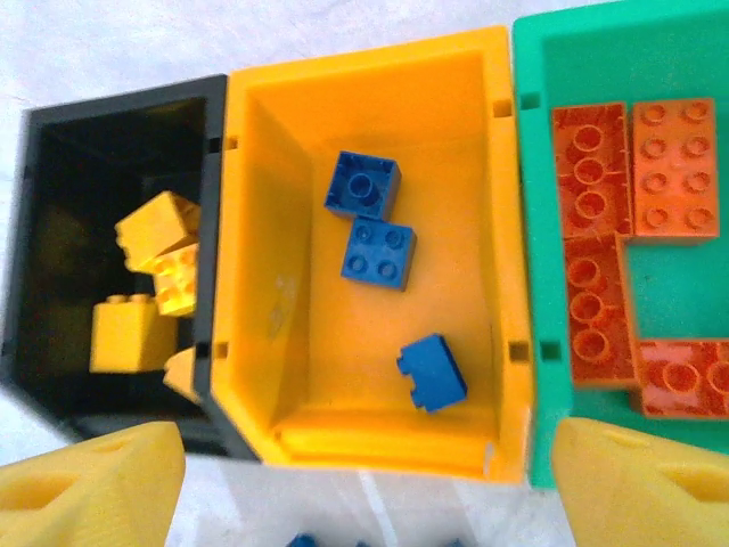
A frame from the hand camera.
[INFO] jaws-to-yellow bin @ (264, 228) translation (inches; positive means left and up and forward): (1.8, 0.0, 4.9)
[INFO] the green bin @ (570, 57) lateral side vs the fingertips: right
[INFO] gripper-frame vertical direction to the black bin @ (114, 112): up
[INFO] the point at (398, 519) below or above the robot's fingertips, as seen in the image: below
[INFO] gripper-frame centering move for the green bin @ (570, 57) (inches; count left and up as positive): (-3.2, 2.8)
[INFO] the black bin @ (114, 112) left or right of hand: left
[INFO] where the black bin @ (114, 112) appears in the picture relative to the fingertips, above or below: above
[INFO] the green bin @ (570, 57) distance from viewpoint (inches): 6.8
